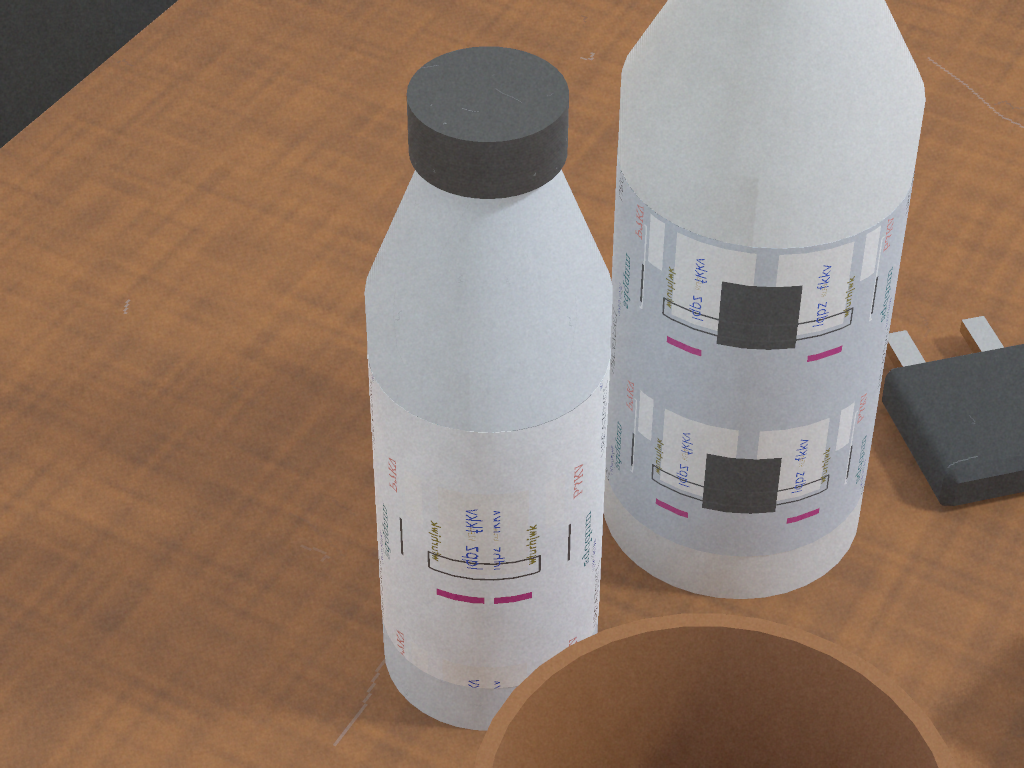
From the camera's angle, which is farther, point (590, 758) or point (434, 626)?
point (434, 626)

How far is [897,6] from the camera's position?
0.714 m

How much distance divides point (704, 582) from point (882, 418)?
7.9 cm

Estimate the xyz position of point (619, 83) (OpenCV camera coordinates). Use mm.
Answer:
(33, -92, 683)

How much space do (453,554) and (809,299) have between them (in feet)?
0.300

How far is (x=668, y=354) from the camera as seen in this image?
48.7 centimetres

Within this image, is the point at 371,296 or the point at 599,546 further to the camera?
the point at 599,546

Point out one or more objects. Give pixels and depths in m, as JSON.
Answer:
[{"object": "bottle", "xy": [487, 390], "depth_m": 0.431}]

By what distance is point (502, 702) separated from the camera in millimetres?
496

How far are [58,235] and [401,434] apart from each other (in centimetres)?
21.5

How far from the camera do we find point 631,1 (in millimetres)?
716

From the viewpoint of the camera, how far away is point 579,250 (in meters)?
0.430

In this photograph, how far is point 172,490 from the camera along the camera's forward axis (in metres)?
0.557

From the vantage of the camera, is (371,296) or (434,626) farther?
(434,626)

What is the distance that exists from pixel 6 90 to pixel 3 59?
0.029 m

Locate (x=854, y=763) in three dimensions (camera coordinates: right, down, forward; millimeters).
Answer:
(61, 67, 396)

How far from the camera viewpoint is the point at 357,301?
60.9 cm

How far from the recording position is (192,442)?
1.867ft
